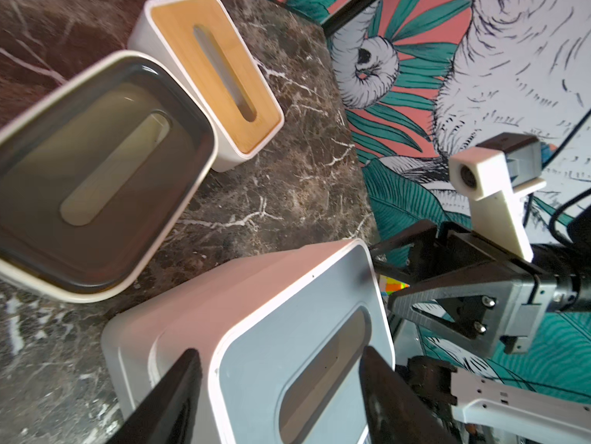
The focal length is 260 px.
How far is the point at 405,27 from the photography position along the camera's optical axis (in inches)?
24.98

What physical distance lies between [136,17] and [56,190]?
0.247 metres

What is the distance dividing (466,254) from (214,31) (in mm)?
355

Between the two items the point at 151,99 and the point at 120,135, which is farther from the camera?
the point at 151,99

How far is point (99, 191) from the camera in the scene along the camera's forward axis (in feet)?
0.606

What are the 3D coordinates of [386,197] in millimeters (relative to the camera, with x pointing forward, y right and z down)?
(766, 257, -69)

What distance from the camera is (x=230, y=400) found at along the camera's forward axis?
11.9cm

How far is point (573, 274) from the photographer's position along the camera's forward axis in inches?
8.88

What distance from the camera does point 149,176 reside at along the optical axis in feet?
0.701

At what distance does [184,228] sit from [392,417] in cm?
28.0

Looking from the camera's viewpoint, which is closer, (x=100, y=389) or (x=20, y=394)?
(x=20, y=394)

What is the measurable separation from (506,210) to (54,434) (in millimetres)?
380

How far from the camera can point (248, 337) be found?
13.1 cm

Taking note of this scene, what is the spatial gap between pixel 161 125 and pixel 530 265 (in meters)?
0.316

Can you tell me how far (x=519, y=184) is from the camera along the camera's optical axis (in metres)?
0.199

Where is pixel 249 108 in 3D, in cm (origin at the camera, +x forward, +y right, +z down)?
(33.5, -6.2, -14.1)

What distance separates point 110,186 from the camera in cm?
19.1

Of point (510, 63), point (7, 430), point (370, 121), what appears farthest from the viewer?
point (370, 121)

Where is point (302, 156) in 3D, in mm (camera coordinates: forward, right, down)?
(507, 12, -121)

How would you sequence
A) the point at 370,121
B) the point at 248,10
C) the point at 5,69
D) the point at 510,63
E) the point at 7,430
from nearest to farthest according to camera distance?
the point at 7,430 → the point at 5,69 → the point at 248,10 → the point at 510,63 → the point at 370,121

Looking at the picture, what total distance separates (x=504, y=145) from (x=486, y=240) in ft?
0.257

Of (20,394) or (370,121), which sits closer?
(20,394)

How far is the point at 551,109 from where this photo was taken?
21.05 inches
